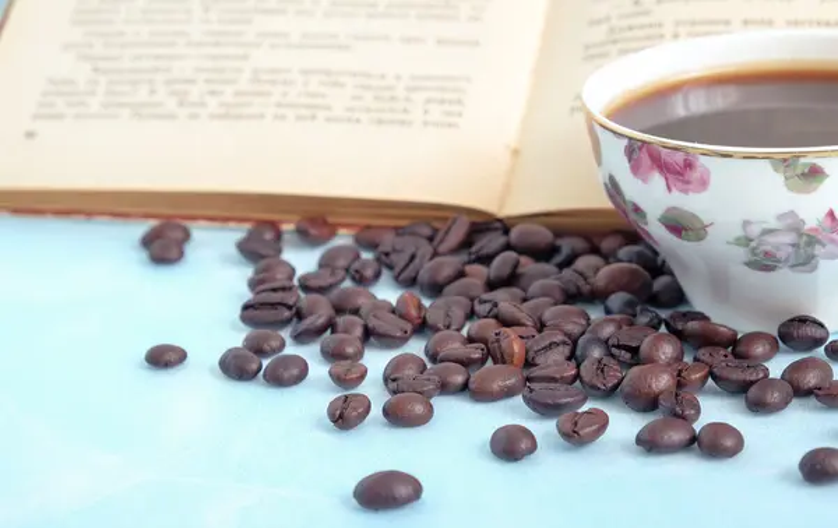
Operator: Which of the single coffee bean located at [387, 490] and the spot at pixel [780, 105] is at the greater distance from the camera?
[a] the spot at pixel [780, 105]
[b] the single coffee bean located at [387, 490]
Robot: a
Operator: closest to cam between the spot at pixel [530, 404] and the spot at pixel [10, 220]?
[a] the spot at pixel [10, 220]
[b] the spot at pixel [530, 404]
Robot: b
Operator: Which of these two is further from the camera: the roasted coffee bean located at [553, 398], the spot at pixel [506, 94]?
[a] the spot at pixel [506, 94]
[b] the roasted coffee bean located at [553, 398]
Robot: a
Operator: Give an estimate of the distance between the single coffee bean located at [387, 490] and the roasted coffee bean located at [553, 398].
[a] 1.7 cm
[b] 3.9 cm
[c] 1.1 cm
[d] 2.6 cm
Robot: b
